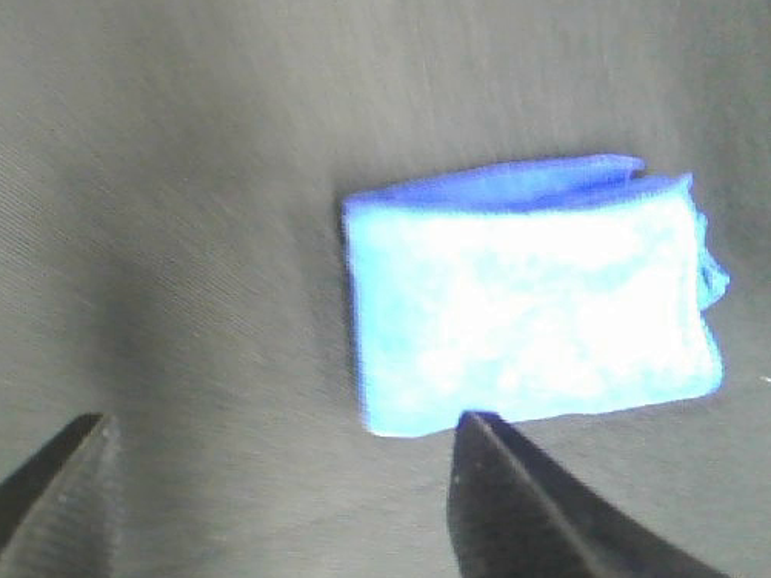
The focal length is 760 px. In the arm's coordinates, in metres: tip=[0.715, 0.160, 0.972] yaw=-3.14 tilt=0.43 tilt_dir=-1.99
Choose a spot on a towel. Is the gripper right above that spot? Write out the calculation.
Towel: pixel (530, 292)
Spot straight below the gripper: (179, 344)
Gap right in the picture ≈ 0.153 m
Gap up in the picture ≈ 0.028 m
Picture right, in the arm's axes = (cos(yaw), sin(yaw)) = (cos(-3.14), sin(-3.14)) = (-1.000, -0.002)
Picture up, in the arm's axes = (-sin(yaw), cos(yaw)) = (0.002, -1.000)
Move = gap right × picture right + gap up × picture up = 0.153 × (-1.000, -0.002) + 0.028 × (0.002, -1.000) = (-0.153, -0.028) m
New position = tip + move = (0.715, 0.160) + (-0.153, -0.028) = (0.562, 0.132) m
Length of the move = √((-0.153)² + (-0.028)²) = 0.156 m
Lined up (within 0.02 m)? 0.156 ≥ 0.02, so no
